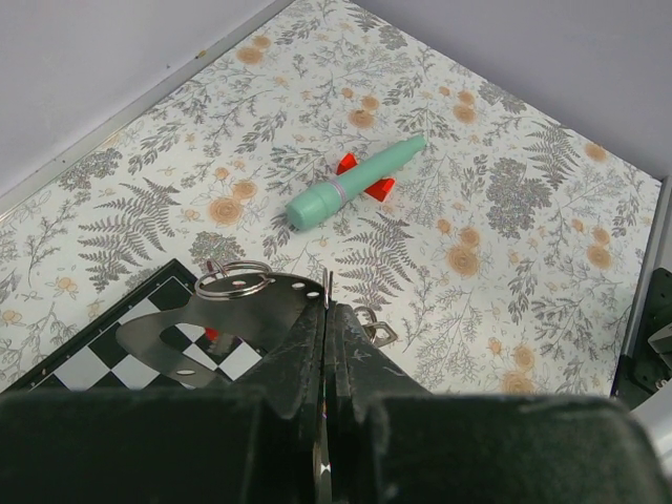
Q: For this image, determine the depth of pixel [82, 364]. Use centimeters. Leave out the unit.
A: 42.8
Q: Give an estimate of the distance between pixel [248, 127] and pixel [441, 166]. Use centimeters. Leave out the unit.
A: 28.8
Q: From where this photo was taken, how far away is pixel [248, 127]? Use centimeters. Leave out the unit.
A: 63.7
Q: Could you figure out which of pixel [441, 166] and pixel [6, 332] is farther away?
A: pixel [441, 166]
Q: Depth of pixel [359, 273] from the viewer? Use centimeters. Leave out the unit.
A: 55.9
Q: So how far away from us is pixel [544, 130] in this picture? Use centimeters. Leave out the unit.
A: 76.3
